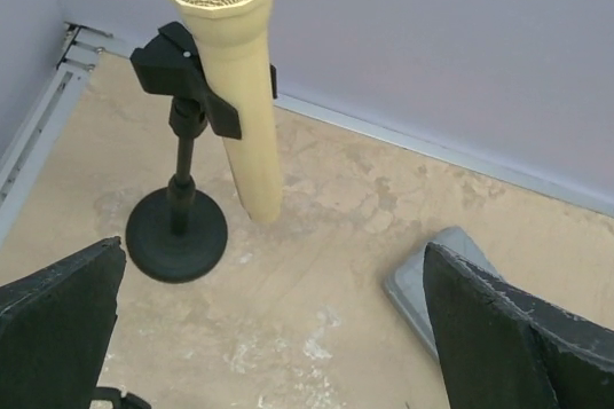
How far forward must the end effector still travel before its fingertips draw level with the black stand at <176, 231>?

Roughly 21.8cm.

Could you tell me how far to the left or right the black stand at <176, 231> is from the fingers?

Left by 12.3cm.

